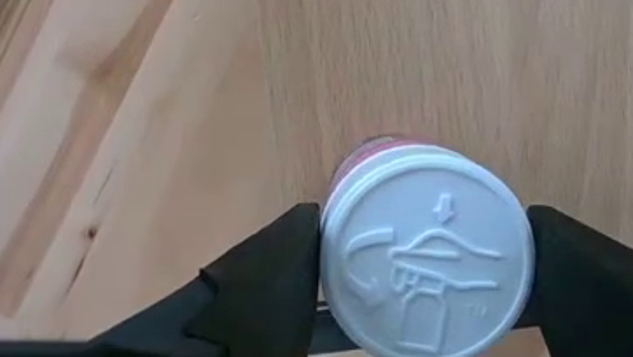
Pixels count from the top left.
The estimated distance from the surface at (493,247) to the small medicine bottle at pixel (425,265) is 12 millimeters.
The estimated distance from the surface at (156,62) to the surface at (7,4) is 87 millimeters.
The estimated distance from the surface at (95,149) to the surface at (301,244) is 285 millimeters.
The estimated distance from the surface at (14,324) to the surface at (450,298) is 337 millimeters.
